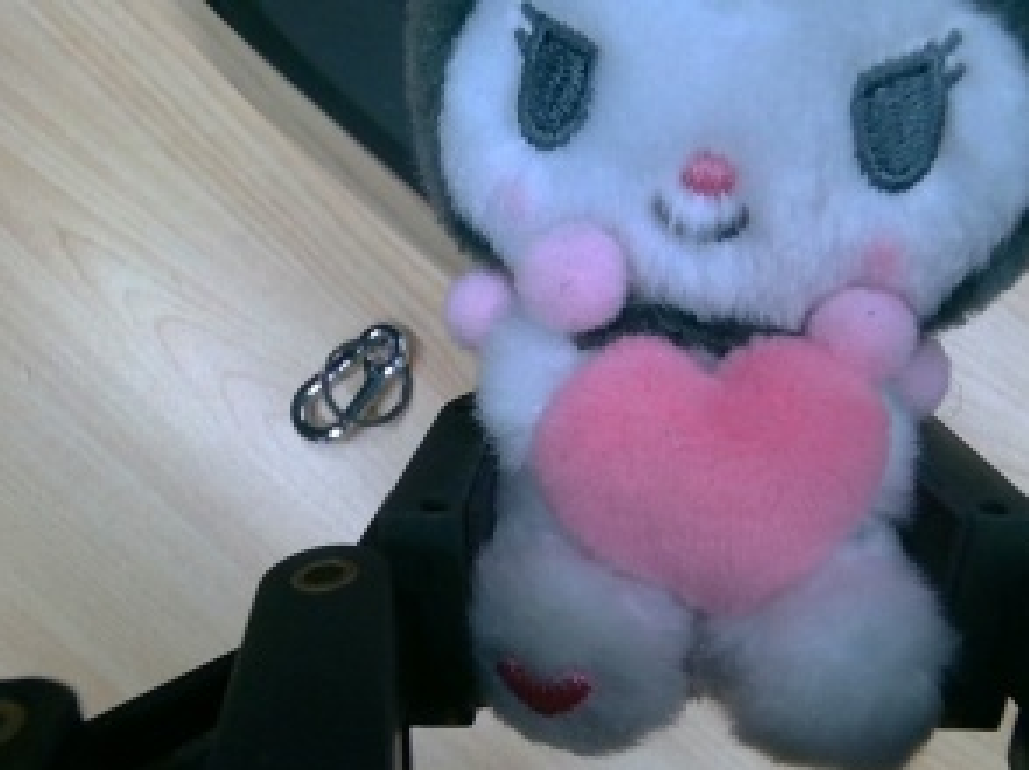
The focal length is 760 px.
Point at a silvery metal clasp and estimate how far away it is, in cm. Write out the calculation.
Pixel: (365, 372)
Endpoints: (295, 425), (409, 357)
Apparent span = √((409 - 295)² + (425 - 357)²) = 133 px
Real span ≈ 4.5 cm
Depth = focal length × real span / apparent span = 760 × 4.5 / 133 = 25.7 cm
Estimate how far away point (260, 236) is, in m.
0.262
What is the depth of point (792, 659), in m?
0.071
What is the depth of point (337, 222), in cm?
26.2
